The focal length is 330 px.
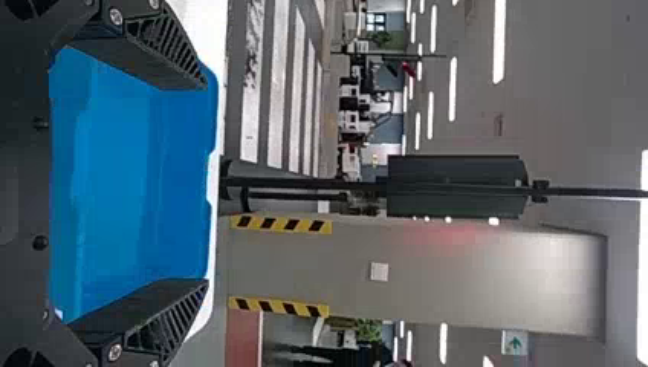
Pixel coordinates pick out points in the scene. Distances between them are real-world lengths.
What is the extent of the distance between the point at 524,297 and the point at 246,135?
2.487 meters

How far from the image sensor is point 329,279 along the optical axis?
2470mm

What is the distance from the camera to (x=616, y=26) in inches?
89.73

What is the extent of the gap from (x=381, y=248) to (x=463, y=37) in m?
5.362

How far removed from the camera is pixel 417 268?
2.406 metres

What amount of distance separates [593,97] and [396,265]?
6.372ft

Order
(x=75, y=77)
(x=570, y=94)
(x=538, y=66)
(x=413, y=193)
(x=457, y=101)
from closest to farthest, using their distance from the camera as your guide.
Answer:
(x=75, y=77), (x=413, y=193), (x=570, y=94), (x=538, y=66), (x=457, y=101)

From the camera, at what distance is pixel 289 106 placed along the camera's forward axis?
4266mm

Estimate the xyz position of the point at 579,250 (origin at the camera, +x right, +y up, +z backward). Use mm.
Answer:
(1740, -473, -2283)

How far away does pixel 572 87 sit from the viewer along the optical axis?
2.734 meters

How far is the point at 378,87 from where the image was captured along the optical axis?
8599 millimetres

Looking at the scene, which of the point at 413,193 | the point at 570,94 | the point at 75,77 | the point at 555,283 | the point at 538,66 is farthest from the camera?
the point at 538,66

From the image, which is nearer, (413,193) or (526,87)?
(413,193)

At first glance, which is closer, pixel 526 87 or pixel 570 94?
pixel 570 94

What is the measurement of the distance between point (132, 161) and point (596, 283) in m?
2.873

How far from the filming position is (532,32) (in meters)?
3.517

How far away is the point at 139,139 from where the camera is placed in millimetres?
459

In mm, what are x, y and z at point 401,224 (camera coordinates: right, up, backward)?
(542, -318, -2508)

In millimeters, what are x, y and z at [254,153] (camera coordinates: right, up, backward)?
(-693, 262, -3079)

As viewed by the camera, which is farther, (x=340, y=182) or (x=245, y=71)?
(x=245, y=71)

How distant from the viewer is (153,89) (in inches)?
18.98

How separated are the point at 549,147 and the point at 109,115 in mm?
3512

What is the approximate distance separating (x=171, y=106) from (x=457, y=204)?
155.5 centimetres
